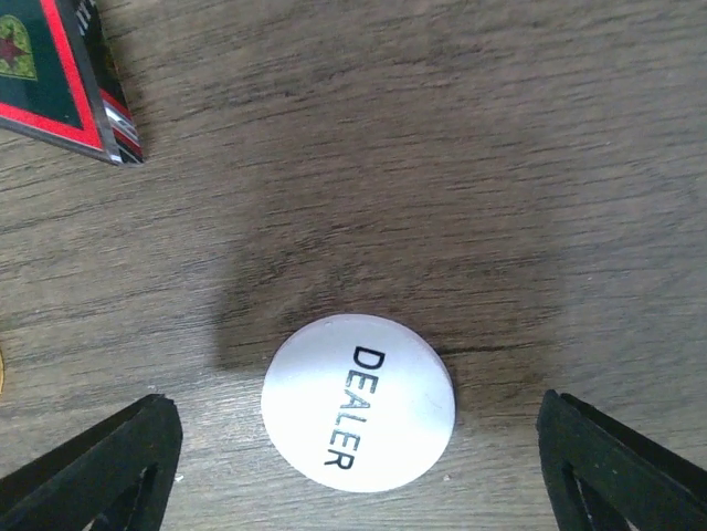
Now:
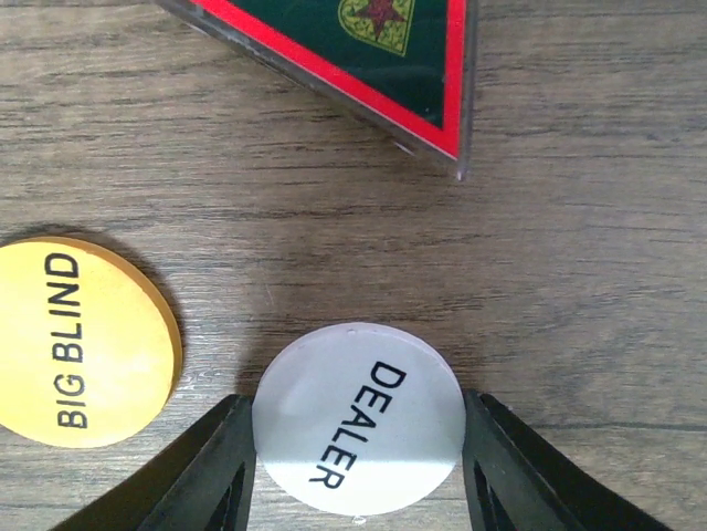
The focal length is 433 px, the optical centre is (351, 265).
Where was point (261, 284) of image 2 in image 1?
[37, 281]
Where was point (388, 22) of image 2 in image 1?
[16, 57]
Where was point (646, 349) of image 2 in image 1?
[363, 283]
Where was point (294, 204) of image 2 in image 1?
[38, 212]
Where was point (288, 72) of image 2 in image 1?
out of view
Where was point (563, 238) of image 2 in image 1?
[250, 196]
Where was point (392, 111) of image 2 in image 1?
[44, 124]
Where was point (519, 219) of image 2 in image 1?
[208, 188]
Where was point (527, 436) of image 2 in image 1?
on the gripper
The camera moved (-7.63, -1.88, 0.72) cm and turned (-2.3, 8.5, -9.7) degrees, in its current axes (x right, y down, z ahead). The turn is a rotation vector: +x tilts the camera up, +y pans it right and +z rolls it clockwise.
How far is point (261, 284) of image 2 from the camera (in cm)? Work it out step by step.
Same point in image 1: (37, 281)
Lens distortion: small
With the camera's turn undone = (37, 281) rotated by (2.3, -8.5, 9.7) degrees = (-71, 198)
Disparity in x = -71 − 261 = -332 px
Pixels from centre = -71 − 351 = -422 px
Depth = (focal length × move right − pixels from centre × move ahead) / disparity = (433 × (-7.63) − (-422) × 0.72) / (-332) = (-3303.79 − (-303.84)) / (-332) = -2999.95 / (-332) = 9.0 cm
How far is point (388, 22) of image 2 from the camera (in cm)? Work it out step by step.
Same point in image 1: (16, 57)
Lens distortion: small
With the camera's turn undone = (16, 57) rotated by (2.3, -8.5, 9.7) degrees = (-60, -64)
Disparity in x = -60 − 388 = -448 px
Pixels from centre = -60 − 351 = -411 px
Depth = (focal length × move right − pixels from centre × move ahead) / disparity = (433 × (-7.63) − (-411) × 0.72) / (-448) = (-3303.79 − (-295.92)) / (-448) = -3007.87 / (-448) = 6.7 cm
